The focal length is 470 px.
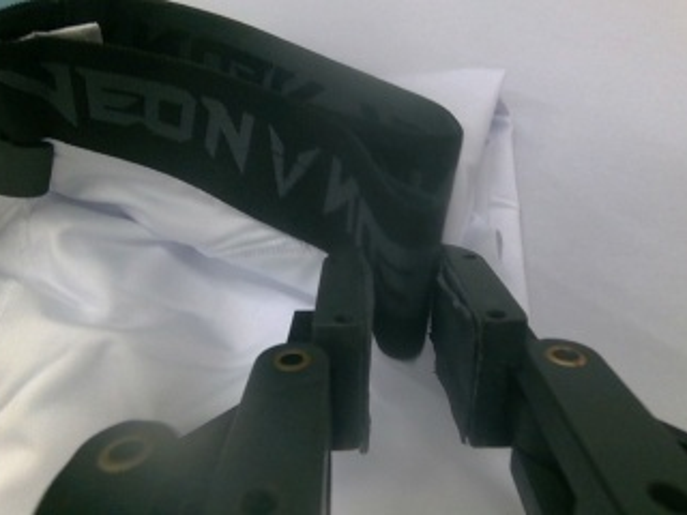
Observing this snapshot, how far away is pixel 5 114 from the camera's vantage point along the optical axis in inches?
5.29

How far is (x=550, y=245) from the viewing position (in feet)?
0.461

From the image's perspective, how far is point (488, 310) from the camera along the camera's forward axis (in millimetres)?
73

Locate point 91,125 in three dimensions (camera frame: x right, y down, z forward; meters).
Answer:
(-0.063, -0.033, 0.118)

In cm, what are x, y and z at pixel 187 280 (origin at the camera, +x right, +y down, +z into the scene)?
(-4.8, 0.7, 14.7)

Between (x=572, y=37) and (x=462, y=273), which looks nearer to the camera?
(x=462, y=273)

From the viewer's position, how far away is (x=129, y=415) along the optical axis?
0.122m

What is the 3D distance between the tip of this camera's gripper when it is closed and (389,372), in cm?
2.3

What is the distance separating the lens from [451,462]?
0.373ft

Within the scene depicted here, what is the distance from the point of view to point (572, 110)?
16.8 centimetres

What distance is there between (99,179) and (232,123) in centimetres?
6.7

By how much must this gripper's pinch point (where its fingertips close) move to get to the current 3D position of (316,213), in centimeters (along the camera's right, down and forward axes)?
(-1.9, -1.7, 0.0)

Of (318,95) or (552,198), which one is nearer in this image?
(318,95)

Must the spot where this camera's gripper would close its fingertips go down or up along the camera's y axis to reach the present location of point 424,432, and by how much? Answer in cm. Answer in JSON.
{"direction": "down", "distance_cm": 3.9}

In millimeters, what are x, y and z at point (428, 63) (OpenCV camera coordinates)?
(37, -84, 200)

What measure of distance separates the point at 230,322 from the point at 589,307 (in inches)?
3.98

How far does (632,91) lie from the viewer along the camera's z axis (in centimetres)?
16.6

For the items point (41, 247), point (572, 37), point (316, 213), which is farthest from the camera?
point (572, 37)

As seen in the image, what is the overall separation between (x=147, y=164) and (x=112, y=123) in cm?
1.3

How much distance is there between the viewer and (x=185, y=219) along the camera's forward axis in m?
0.144

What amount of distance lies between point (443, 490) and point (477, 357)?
5.7 cm

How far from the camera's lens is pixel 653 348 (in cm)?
11.8

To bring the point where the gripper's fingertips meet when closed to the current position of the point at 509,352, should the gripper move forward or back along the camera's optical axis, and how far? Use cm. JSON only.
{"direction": "back", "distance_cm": 4.2}

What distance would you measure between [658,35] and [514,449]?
0.608ft

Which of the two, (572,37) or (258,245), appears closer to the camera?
(258,245)

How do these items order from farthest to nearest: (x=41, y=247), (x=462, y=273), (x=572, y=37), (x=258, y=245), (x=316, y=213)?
(x=572, y=37) → (x=41, y=247) → (x=258, y=245) → (x=316, y=213) → (x=462, y=273)

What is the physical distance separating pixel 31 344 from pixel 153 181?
63 millimetres
